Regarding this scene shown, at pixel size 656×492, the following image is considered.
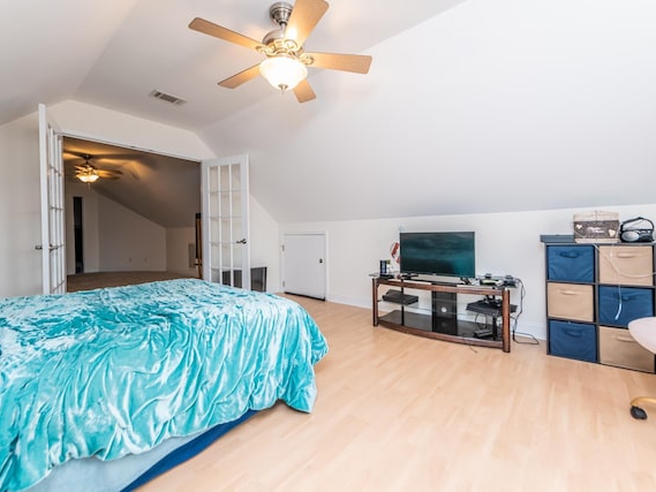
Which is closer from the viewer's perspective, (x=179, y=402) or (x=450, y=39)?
(x=179, y=402)

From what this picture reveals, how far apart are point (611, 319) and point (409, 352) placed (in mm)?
1575

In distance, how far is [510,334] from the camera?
112 inches

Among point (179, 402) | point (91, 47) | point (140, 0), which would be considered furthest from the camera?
point (91, 47)

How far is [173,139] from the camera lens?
4151mm

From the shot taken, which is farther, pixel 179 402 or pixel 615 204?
pixel 615 204

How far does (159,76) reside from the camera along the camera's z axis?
278cm

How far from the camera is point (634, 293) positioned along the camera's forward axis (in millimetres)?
2353

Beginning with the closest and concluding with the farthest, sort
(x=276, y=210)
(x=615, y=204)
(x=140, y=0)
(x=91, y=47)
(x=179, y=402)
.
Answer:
(x=179, y=402) < (x=140, y=0) < (x=91, y=47) < (x=615, y=204) < (x=276, y=210)

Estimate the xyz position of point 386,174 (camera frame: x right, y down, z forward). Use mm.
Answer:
(658, -801, 3436)

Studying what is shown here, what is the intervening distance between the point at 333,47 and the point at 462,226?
2295 mm

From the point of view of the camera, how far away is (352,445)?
1578 millimetres

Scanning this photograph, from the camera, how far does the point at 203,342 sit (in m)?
1.54

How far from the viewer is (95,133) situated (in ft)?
11.3

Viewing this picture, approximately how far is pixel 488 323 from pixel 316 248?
263 cm

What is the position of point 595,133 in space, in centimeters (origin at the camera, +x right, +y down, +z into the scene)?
(198, -84, 228)

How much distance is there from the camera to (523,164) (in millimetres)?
2699

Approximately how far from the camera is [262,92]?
123 inches

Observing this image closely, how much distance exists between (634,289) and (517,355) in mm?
986

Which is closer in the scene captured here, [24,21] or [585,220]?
[24,21]

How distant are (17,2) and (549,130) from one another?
11.0ft

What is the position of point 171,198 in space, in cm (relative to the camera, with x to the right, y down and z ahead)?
(-327, -99, 635)

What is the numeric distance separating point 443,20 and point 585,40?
85 centimetres
